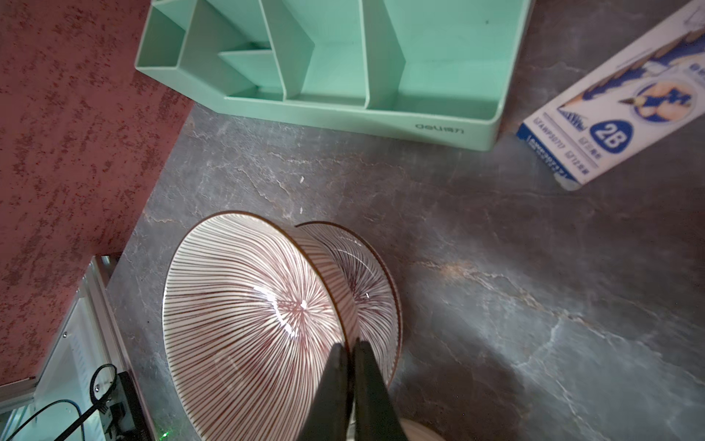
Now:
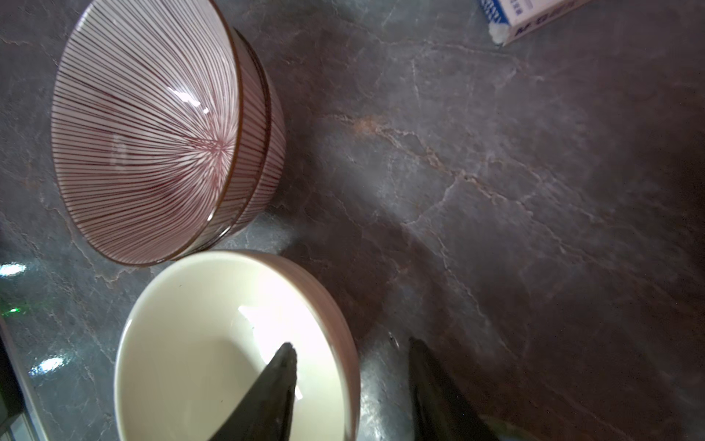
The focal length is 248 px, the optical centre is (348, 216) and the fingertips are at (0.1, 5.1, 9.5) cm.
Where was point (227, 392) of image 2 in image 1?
out of view
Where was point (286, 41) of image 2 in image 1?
[366, 202]
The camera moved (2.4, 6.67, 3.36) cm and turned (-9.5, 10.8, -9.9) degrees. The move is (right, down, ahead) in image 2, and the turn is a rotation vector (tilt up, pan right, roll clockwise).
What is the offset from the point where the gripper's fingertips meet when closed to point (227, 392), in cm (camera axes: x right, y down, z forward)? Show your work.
Same point in image 1: out of view, so can't triangulate
Depth by eye ≈ 13.9 cm
Right of the camera ≈ -6.8 cm
Down from the camera ≈ 9.2 cm
From the fingertips = (right, down, depth) − fingertips = (-6.8, 9.2, 13.9) − (0.1, 5.1, 9.5) = (-6.9, 4.1, 4.4) cm
Between the fingers? no
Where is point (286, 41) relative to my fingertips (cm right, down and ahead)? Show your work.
Same point in image 1: (366, 202)
Lens distortion: small, but non-square pixels can throw off triangulation
Depth by eye ≈ 17.0 cm
Right of the camera ≈ -4.2 cm
Down from the camera ≈ -11.2 cm
From the fingertips = (right, down, depth) − fingertips = (-4.2, -11.2, 17.0) − (0.1, 5.1, 9.5) = (-4.3, -16.3, 7.5) cm
Between the fingers? no
